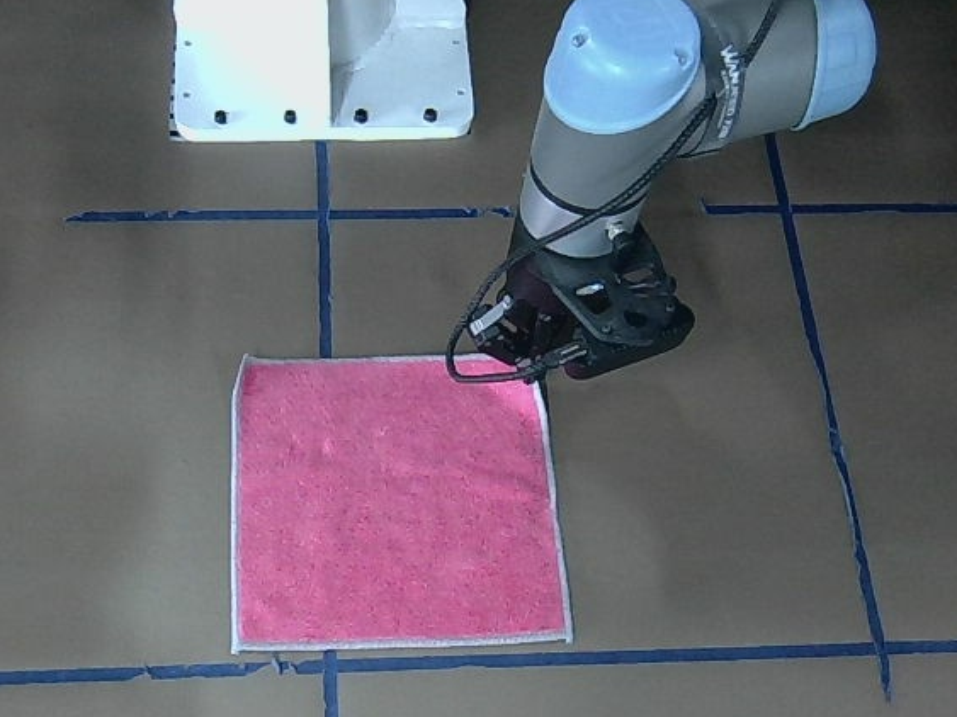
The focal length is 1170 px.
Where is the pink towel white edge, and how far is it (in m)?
(378, 502), 0.886 m
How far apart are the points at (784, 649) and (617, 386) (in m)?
0.244
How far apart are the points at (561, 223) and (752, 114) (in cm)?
12.2
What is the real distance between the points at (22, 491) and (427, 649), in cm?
32.8
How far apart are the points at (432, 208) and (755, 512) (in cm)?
37.6
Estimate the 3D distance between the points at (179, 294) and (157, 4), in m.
0.320
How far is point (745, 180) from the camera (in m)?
1.026
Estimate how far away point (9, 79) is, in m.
1.042
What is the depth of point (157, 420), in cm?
91.1
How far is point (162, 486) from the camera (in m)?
0.887
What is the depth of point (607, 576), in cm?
87.5
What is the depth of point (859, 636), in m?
0.864
